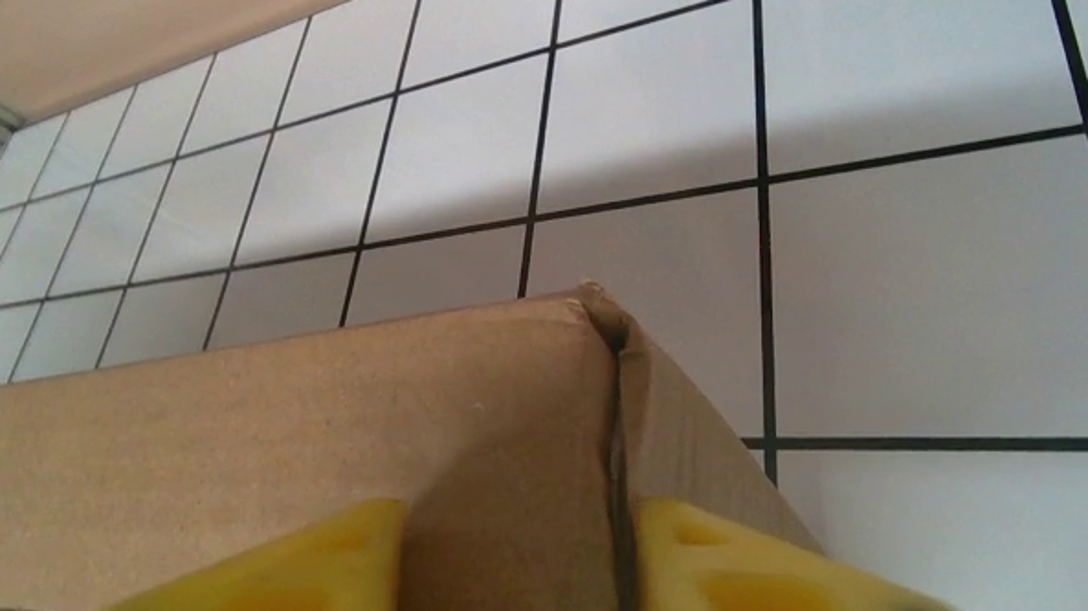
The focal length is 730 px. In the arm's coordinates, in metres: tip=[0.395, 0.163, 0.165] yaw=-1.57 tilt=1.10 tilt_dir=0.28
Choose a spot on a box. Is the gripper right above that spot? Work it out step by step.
Box: pixel (283, 433)
Spot straight below the gripper: (516, 543)
Error right in the picture ≈ -0.036 m
Error up in the picture ≈ 0.019 m
Picture right, in the arm's axes = (cos(yaw), sin(yaw)) = (cos(-1.57), sin(-1.57)) = (0.001, -1.000)
Picture up, in the arm's axes = (-sin(yaw), cos(yaw)) = (1.000, 0.001)
Move = error right × picture right + error up × picture up = -0.036 × (0.001, -1.000) + 0.019 × (1.000, 0.001) = (0.019, 0.036) m
Goal = tip + move = (0.395, 0.163) + (0.019, 0.036) = (0.414, 0.199) m
Distance to move = √(0.019² + 0.036²) = 0.041 m
Lined up (within 0.02 m)? 0.041 ≥ 0.02, so no
